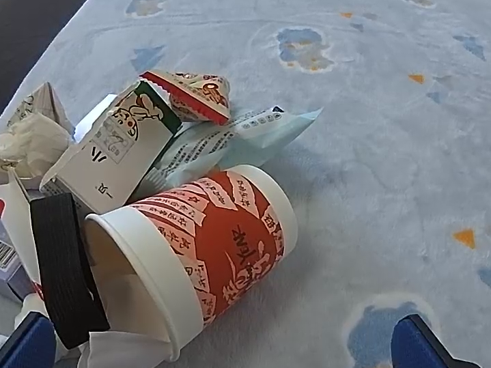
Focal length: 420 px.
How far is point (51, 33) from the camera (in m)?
0.77
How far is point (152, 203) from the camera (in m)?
0.17
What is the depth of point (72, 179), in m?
0.19
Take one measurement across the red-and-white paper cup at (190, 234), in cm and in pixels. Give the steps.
True span ≈ 5.6 cm
Edges: (175, 188), (217, 315)
Span in pixels = √((217 − 175)² + (315 − 188)²) = 134 px
